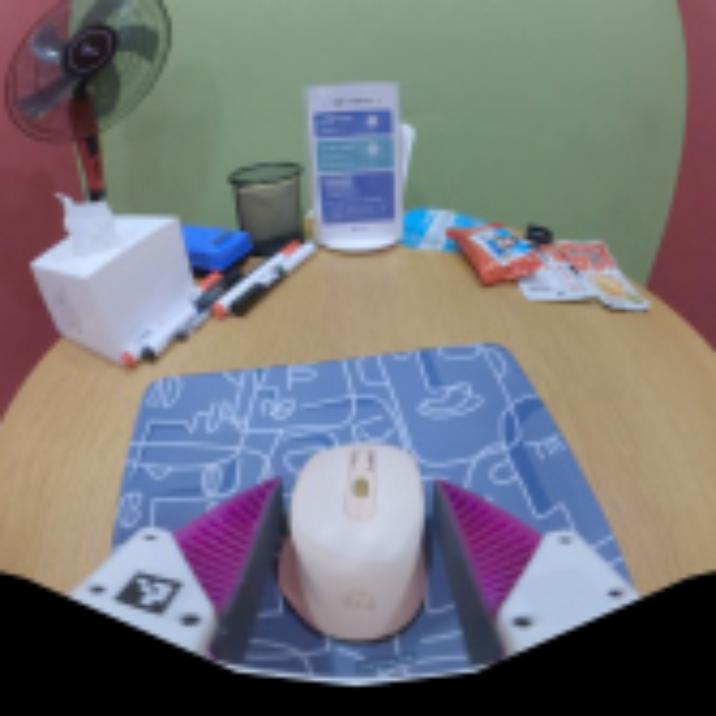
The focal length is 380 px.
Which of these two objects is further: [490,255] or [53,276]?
[490,255]

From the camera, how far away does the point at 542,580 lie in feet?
0.245

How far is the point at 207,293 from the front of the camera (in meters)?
0.346

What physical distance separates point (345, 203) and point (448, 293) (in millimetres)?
159

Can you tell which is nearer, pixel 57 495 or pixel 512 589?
pixel 512 589

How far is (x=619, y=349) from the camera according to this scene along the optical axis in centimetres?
30.9

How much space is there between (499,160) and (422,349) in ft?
3.513

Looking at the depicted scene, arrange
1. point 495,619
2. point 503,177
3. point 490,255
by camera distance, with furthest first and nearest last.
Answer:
point 503,177 > point 490,255 > point 495,619

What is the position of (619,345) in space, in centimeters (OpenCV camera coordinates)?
(26.6, -1.1, 31.4)

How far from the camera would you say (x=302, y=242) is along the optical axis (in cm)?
45.6

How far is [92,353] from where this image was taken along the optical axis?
0.305 metres

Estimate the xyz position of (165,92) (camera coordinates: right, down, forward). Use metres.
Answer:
(-0.632, -0.861, 0.861)

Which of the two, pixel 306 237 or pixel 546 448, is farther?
pixel 306 237

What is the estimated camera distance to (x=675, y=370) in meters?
0.284

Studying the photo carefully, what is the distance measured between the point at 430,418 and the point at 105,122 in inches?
38.23

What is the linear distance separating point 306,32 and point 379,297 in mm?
999

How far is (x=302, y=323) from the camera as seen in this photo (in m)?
0.337

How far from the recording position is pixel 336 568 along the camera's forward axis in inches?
4.97

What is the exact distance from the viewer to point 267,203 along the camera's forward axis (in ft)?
1.308

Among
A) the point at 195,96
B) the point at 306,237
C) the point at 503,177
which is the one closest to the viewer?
the point at 306,237

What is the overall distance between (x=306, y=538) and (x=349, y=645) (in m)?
0.073

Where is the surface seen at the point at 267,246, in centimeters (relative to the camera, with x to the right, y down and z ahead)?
(-10.9, -13.5, 43.2)

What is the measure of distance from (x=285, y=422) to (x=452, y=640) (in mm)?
174
